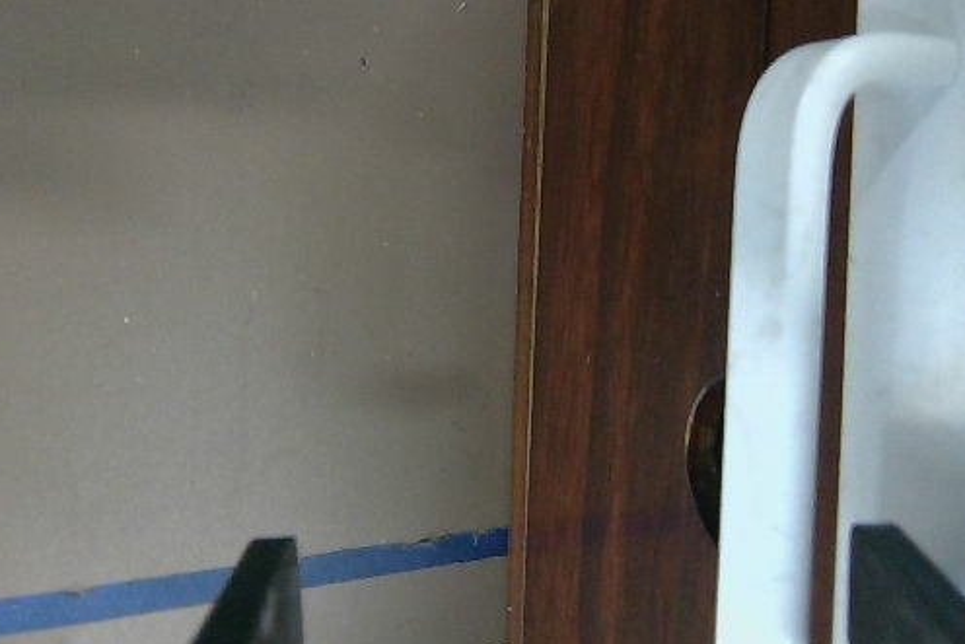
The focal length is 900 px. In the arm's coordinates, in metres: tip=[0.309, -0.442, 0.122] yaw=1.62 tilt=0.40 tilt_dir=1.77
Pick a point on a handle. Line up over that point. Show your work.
Handle: pixel (929, 65)
Going straight down, the gripper lands at: (386, 397)
Error right in the image ≈ 0.039 m
Error up in the image ≈ 0.081 m
Image right, in the arm's axes = (cos(yaw), sin(yaw)) = (cos(1.62), sin(1.62)) = (-0.049, 0.999)
Image up, in the arm's axes = (-sin(yaw), cos(yaw)) = (-0.999, -0.049)
Move = error right × image right + error up × image up = 0.039 × (-0.049, 0.999) + 0.081 × (-0.999, -0.049) = (-0.083, 0.035) m
Target = tip + move = (0.309, -0.442) + (-0.083, 0.035) = (0.226, -0.407) m
Distance to move = √((-0.083)² + 0.035²) = 0.090 m
Lined up before the move (within 0.02 m)? 0.090 ≥ 0.02, so no
